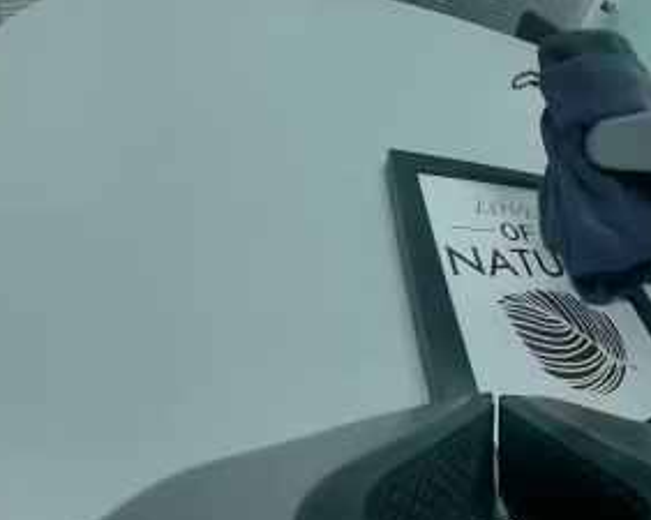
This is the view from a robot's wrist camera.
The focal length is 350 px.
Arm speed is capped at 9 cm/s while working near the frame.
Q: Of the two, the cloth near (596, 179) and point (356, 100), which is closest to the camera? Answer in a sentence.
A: The cloth near (596, 179) is closer.
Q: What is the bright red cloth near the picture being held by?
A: The cloth isn't bright red; it is dark blue-grey, and a grey gripper-like part is holding it.
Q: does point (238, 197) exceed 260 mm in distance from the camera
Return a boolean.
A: False
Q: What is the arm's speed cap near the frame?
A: 9 cm/s
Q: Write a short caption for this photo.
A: Wiping down a framed print
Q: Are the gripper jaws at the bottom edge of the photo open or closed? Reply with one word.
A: Closed
